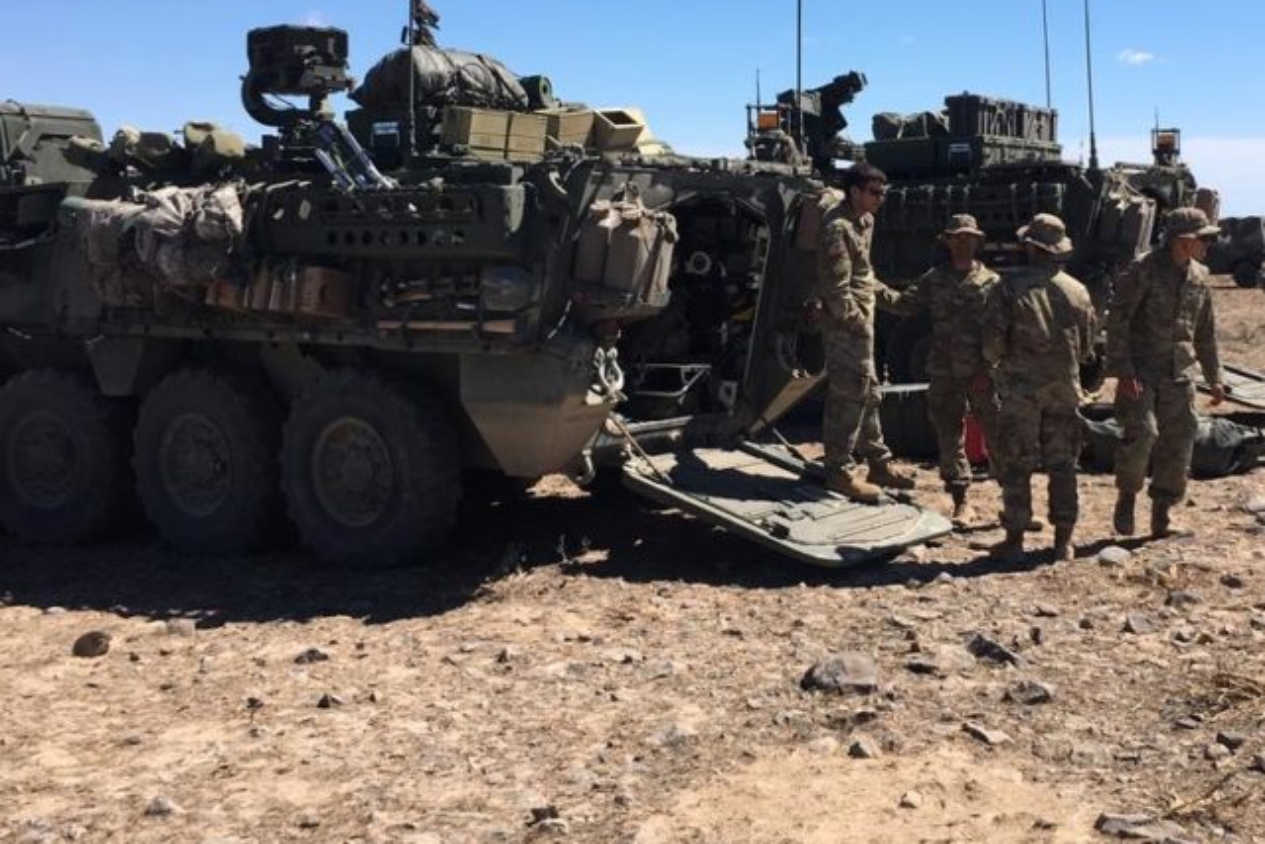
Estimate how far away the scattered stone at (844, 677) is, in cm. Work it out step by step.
Edges: (799, 680), (880, 676)
True size ~ 32.7 cm
Size in the image = sqrt((880 - 799)**2 + (680 - 676)**2) = 81 px
Focal length ~ 1530 px
Depth = focal length * true size / size in the image = 1530 * 32.7 / 81 = 617.7 cm
